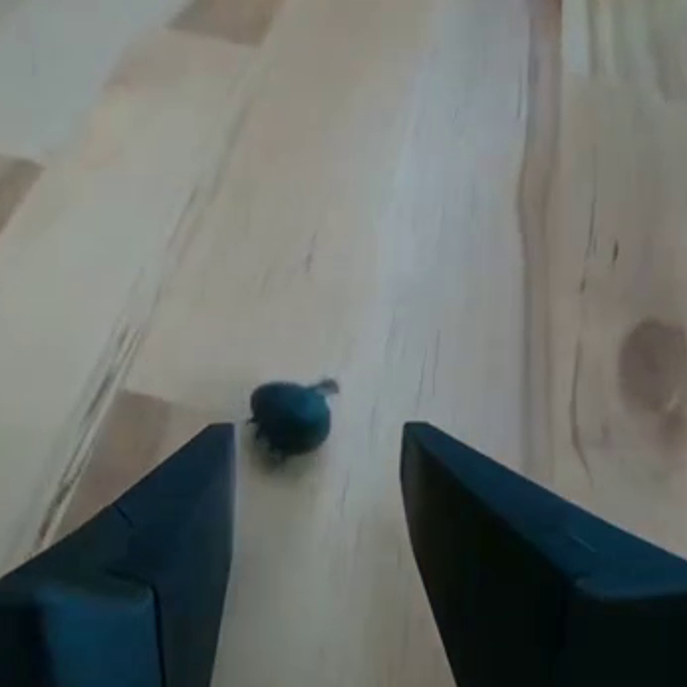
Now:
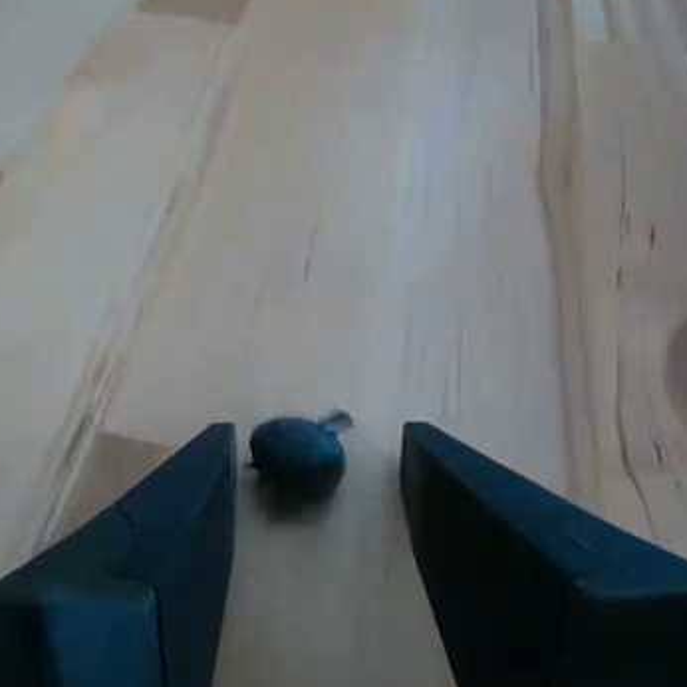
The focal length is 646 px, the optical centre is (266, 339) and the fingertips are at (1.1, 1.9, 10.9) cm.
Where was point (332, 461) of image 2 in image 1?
[320, 419]
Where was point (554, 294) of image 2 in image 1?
[524, 298]
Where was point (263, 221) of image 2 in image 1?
[271, 222]
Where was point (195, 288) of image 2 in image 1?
[208, 276]
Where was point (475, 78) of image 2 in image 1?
[469, 106]
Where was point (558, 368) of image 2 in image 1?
[523, 360]
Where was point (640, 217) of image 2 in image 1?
[606, 235]
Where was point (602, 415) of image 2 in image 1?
[558, 401]
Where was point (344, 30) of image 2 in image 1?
[355, 57]
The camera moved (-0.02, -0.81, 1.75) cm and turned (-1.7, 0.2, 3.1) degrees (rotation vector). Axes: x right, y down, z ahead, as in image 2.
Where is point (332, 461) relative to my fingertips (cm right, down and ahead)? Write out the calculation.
In image 1: (320, 419)
Lens distortion: small
Without the rotation = (320, 419) rotated by (1.7, -0.2, -3.1) degrees = (321, 397)
Shift in y = 397 - 461 = -64 px
Pixels from centre = 397 - 339 = 58 px
Depth = (focal length * move down - pixels from centre * move ahead) / shift = (646 * (-0.81) - 58 * 1.75) / (-64) = (-523.26 - 101.5) / (-64) = -624.76 / (-64) = 9.8 cm
Right of the camera = (x - centre x) * depth / focal length = (332 - 266) * 9.8 / 646 = 1.0 cm
Down from the camera = (y - centre y) * depth / focal length = (461 - 339) * 9.8 / 646 = 1.9 cm
Offset = (right, down, depth) - fingertips = (1.0, 1.9, 9.8) - (1.1, 1.9, 10.9) = (-0.1, 0.0, -1.1) cm
Between the fingers? yes
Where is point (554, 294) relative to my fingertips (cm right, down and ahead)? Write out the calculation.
In image 1: (524, 298)
Lens distortion: small
Without the rotation = (524, 298) rotated by (1.7, -0.2, -3.1) degrees = (519, 265)
Shift in x = 519 - 554 = -35 px
Pixels from centre = 519 - 266 = 253 px
Depth = (focal length * move right - pixels from centre * move ahead) / shift = (646 * (-0.02) - 253 * 1.75) / (-35) = (-12.92 - 442.75) / (-35) = -455.67 / (-35) = 13.0 cm
Right of the camera = (x - centre x) * depth / focal length = (554 - 266) * 13.0 / 646 = 5.8 cm
Down from the camera = (y - centre y) * depth / focal length = (294 - 339) * 13.0 / 646 = -0.9 cm
Offset = (right, down, depth) - fingertips = (5.8, -0.9, 13.0) - (1.1, 1.9, 10.9) = (4.7, -2.8, 2.1) cm
Between the fingers? no
